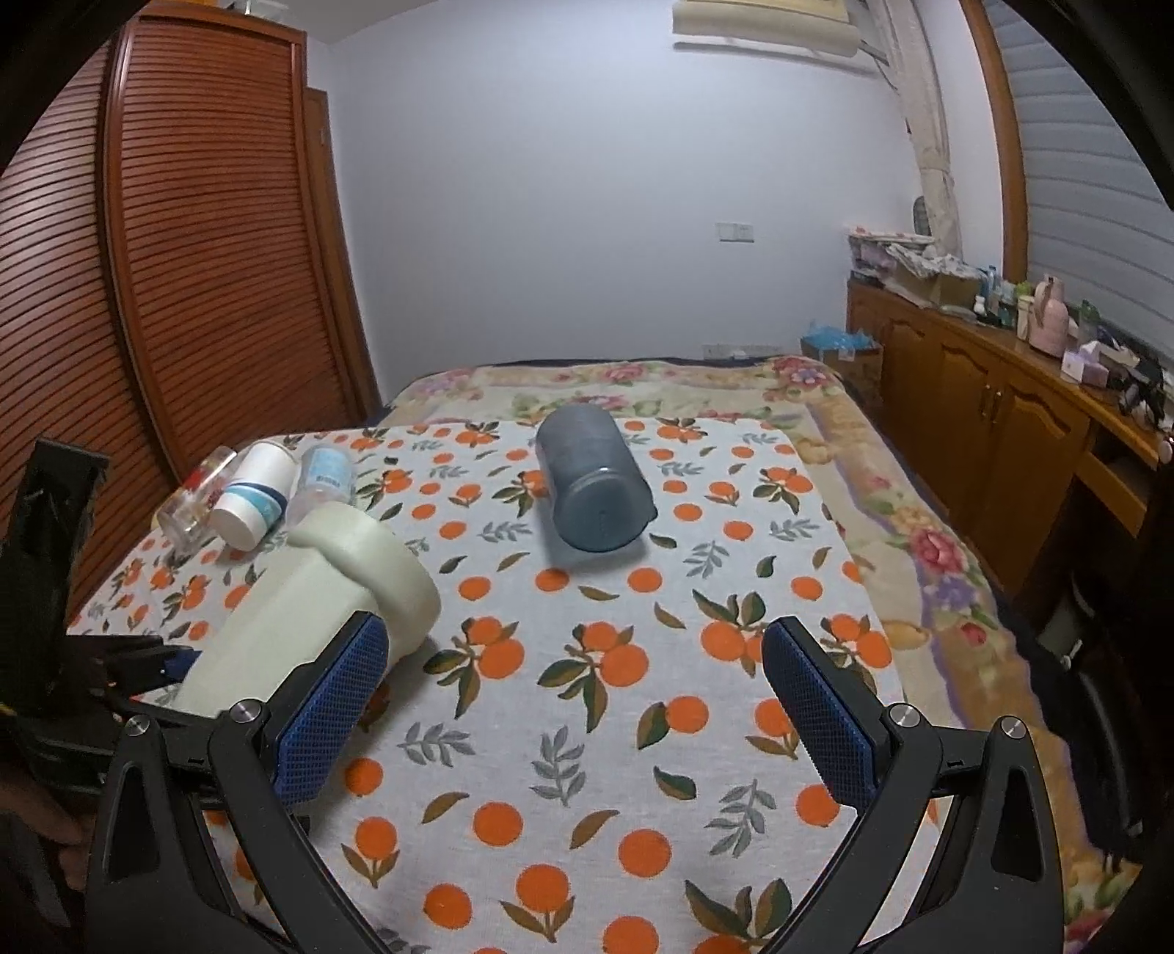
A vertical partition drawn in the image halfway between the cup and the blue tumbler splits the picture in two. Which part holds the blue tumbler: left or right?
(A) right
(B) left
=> A
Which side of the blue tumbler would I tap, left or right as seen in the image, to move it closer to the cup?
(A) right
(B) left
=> A
